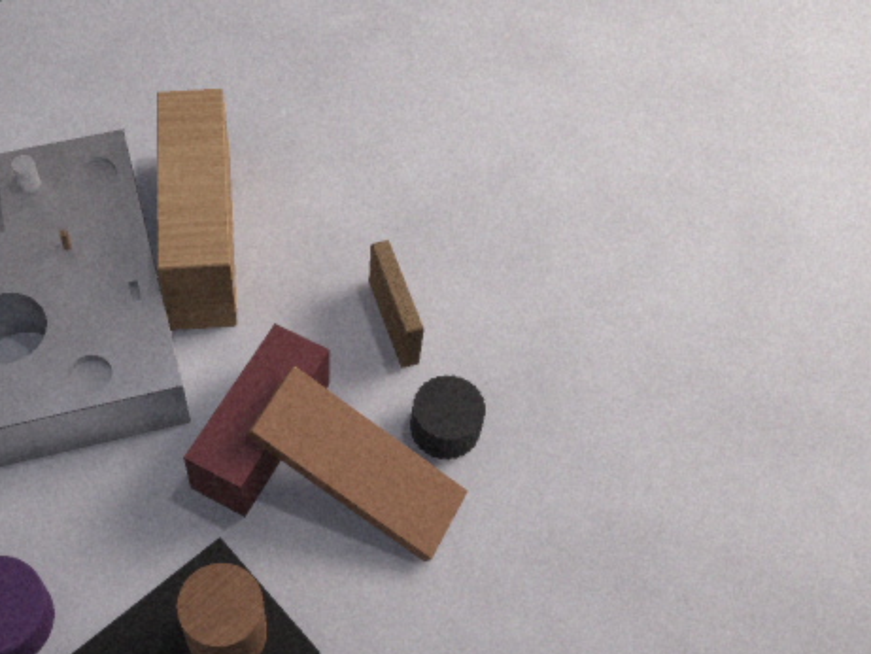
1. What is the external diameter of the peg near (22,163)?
0.012 m.
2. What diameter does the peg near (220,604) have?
0.036 m.
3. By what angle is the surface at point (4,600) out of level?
0 degrees.
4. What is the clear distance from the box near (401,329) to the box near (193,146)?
0.072 m.
